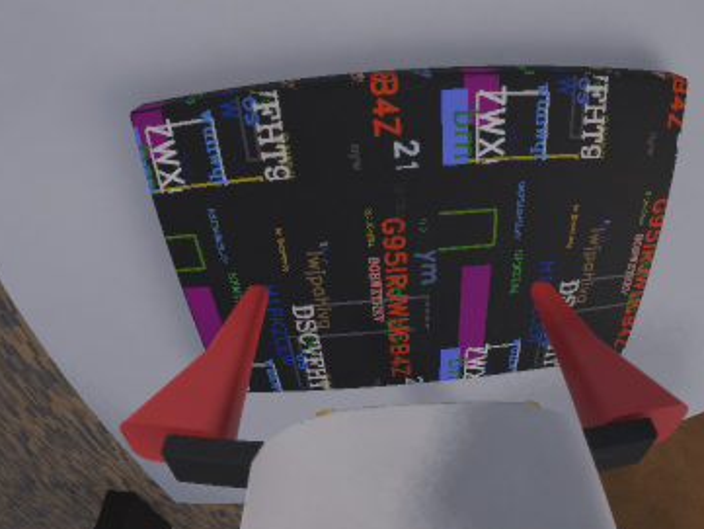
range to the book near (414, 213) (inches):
6.9
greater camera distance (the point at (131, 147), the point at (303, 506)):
point at (131, 147)
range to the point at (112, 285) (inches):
8.4
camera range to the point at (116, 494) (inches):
64.4
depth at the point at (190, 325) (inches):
8.9
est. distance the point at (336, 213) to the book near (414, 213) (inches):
1.2
